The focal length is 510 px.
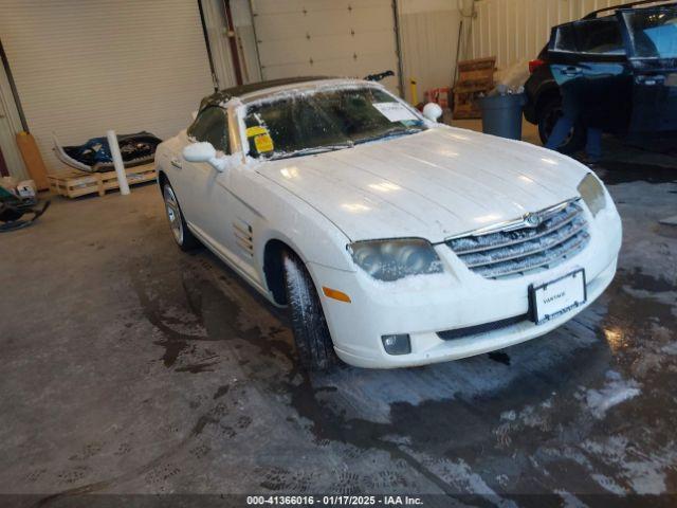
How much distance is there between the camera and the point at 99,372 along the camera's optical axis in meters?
2.73

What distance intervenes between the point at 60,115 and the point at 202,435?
849cm

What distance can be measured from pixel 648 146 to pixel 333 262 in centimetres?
551

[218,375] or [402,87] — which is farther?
[402,87]

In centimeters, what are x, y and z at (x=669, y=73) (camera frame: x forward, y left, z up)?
(442, -285, 155)

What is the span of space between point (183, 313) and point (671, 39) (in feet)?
15.1

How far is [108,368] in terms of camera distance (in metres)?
2.75

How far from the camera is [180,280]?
12.7 feet

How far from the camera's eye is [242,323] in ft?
10.0

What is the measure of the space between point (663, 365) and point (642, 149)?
469 cm

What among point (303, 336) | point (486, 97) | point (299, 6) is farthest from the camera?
point (299, 6)

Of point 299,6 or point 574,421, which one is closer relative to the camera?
point 574,421

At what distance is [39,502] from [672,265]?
11.2 feet

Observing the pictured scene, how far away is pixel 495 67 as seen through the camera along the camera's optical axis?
10.9 m

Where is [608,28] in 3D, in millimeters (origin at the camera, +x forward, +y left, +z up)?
(4910, -2585, 2160)

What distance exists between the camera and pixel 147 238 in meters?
5.15

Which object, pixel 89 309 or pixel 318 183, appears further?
pixel 89 309

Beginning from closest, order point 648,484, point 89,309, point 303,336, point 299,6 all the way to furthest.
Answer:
point 648,484 < point 303,336 < point 89,309 < point 299,6

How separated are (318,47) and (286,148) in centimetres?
865

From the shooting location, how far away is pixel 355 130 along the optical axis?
10.2 feet

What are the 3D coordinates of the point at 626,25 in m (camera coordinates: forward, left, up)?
(4.70, -2.64, 2.09)

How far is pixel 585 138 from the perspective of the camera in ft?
19.0

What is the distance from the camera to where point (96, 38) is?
895 cm
